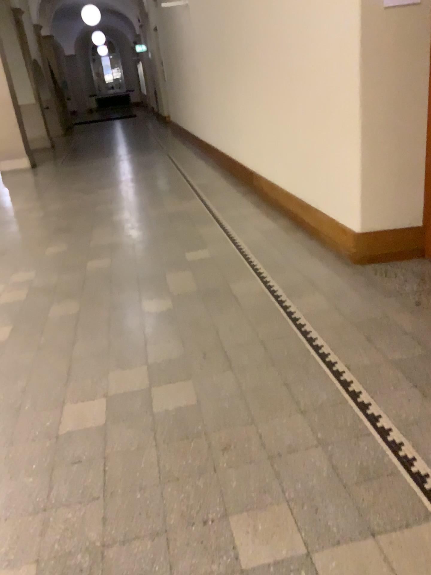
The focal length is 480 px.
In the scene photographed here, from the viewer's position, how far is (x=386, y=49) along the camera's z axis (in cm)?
281

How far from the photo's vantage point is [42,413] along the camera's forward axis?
2170mm

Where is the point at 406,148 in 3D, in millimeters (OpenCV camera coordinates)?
(1208, -837, 3025)

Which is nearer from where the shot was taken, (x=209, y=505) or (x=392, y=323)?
(x=209, y=505)

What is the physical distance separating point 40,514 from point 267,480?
784 mm

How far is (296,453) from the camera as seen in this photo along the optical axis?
177 centimetres

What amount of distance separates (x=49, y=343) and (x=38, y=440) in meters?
0.85

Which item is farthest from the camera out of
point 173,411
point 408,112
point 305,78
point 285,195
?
point 285,195

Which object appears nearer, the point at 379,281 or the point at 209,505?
the point at 209,505

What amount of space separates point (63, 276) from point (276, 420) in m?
2.39

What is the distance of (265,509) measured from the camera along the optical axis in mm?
1560

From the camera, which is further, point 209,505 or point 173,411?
point 173,411

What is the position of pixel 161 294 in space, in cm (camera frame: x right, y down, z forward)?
(-36, 9, 323)

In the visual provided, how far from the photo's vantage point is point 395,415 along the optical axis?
6.16 feet

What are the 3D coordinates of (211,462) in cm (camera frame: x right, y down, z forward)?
(-1, 67, 178)

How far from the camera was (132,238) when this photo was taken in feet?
14.6

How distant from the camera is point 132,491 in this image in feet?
5.53

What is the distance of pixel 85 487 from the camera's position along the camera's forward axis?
68.0 inches

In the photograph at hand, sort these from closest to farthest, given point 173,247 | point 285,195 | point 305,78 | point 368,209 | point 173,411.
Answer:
point 173,411 < point 368,209 < point 305,78 < point 173,247 < point 285,195

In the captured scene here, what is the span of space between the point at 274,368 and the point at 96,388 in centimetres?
86

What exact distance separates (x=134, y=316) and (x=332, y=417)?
1455 millimetres

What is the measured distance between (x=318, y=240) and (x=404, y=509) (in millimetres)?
2600

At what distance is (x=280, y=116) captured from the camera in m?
4.29
